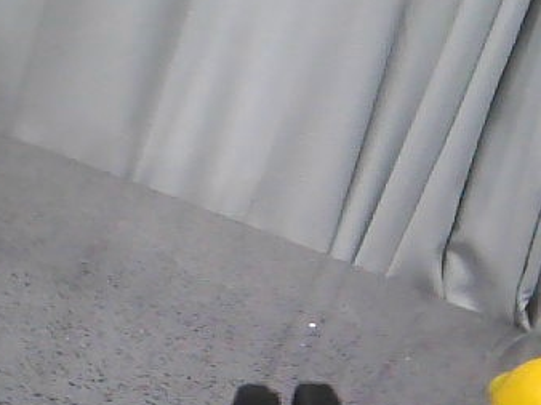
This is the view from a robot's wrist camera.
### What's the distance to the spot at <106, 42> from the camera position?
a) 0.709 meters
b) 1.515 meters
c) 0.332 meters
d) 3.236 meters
a

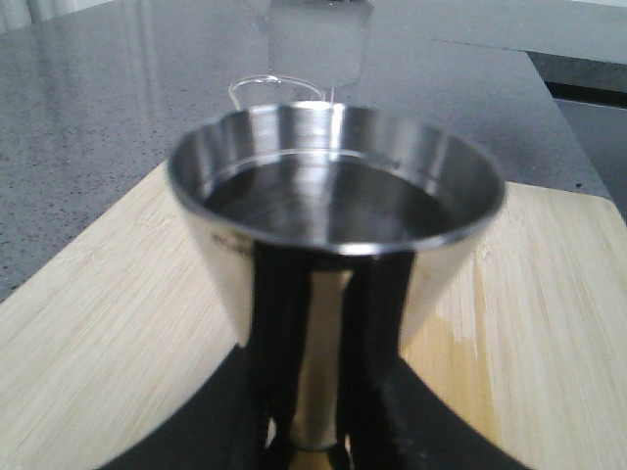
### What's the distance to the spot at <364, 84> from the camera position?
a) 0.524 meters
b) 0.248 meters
a

